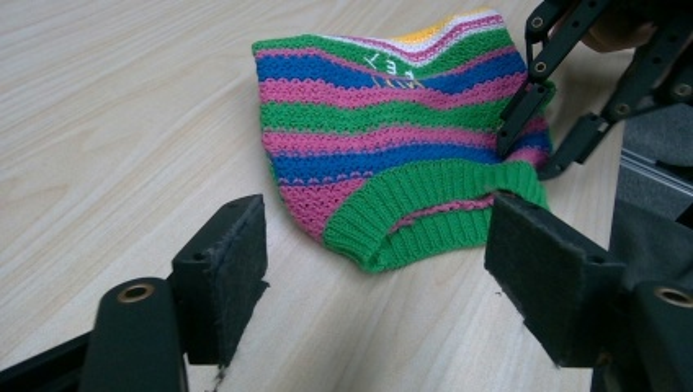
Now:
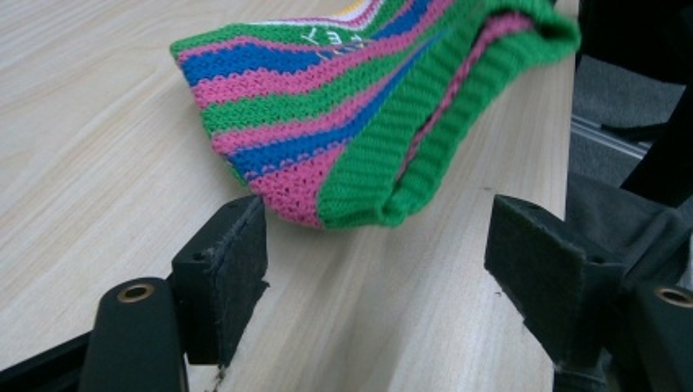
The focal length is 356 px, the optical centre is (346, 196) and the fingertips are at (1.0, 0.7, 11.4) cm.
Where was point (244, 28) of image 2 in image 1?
[316, 40]
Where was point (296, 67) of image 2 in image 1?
[351, 84]
